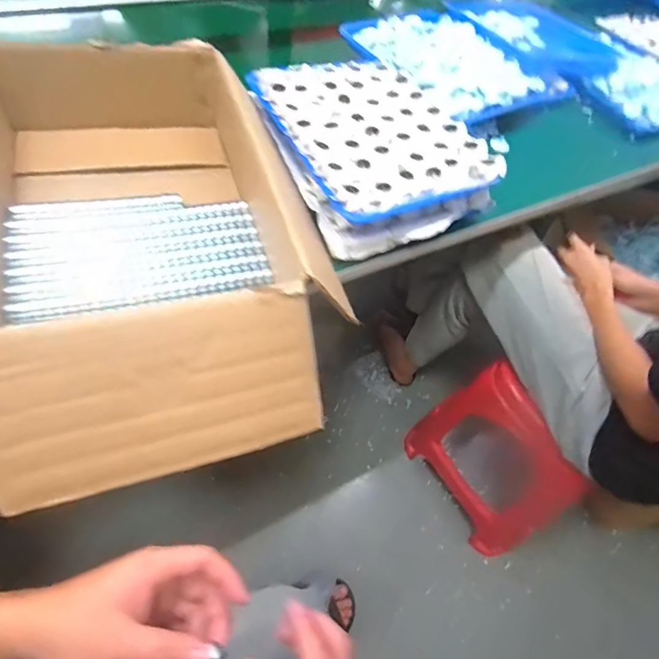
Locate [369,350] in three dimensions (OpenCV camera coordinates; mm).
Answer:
(124, 65, 1373)

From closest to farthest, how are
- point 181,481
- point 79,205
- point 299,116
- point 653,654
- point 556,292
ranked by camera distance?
point 79,205, point 299,116, point 556,292, point 181,481, point 653,654

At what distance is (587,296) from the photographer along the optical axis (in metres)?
0.748

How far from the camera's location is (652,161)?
795mm

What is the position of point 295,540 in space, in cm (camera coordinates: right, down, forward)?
(-7.9, 48.9, 101.2)

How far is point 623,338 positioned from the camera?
2.194 feet

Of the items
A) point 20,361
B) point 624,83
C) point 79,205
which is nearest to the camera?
point 20,361

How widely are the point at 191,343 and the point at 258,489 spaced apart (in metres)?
0.856

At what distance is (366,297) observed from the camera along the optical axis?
128.1 cm

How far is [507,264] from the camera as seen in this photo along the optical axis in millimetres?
776

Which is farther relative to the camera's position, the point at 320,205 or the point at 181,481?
the point at 181,481

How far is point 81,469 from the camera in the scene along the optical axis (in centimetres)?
34.3

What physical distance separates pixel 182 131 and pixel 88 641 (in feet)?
2.051

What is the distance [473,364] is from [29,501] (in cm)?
109.4

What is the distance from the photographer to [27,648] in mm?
269

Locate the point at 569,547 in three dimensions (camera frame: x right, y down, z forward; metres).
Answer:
(0.570, 0.517, 1.038)

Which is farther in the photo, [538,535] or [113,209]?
[538,535]

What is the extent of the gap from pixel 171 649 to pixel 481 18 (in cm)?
125.8

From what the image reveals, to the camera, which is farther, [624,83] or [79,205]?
[624,83]

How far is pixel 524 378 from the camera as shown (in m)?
0.765

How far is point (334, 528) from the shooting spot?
1.036 m

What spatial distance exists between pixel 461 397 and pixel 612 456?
369 mm

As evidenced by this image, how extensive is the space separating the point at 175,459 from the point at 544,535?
103.1 centimetres
